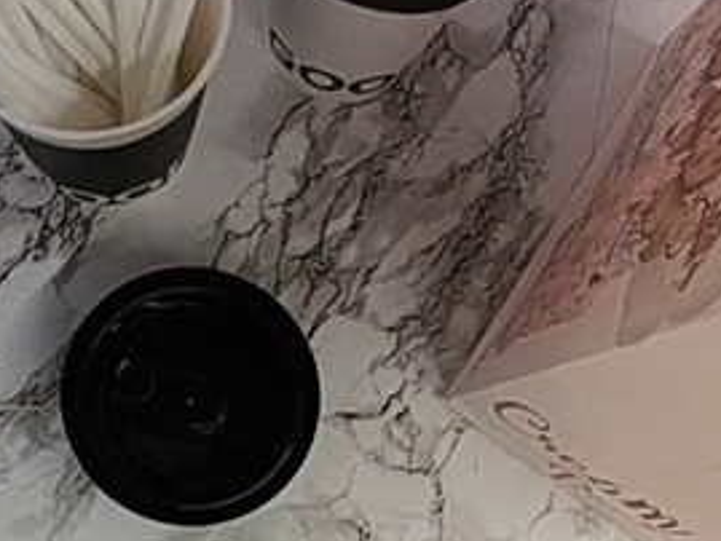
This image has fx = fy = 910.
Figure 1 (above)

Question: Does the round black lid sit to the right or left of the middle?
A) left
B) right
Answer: A

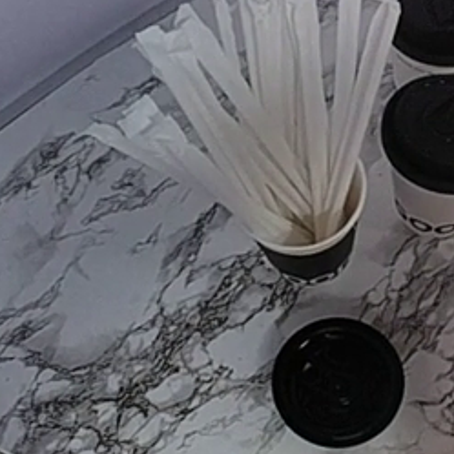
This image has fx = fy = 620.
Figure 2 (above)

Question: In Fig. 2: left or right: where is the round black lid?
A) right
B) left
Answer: A

